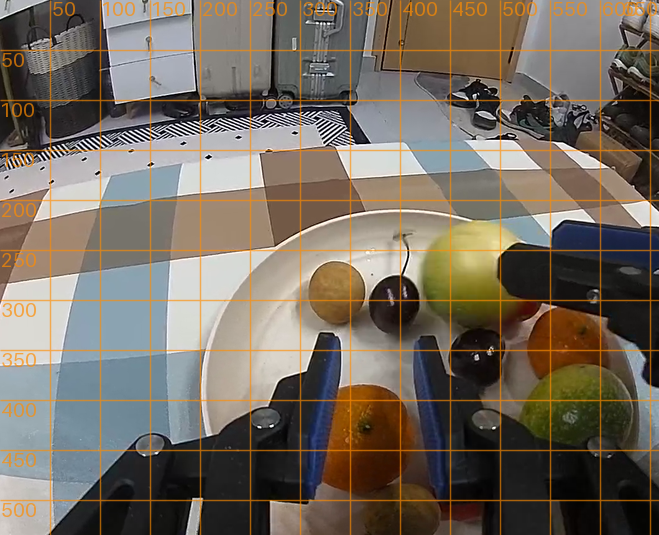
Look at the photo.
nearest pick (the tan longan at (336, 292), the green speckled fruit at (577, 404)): the green speckled fruit
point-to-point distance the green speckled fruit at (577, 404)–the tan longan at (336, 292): 13.8 centimetres
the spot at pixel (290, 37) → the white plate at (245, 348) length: 161.5 centimetres
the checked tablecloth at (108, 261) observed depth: 26.1 centimetres
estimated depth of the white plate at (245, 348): 20.5 centimetres
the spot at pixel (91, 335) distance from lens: 21.7 centimetres
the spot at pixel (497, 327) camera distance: 22.0 centimetres
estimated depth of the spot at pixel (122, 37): 129.8 centimetres
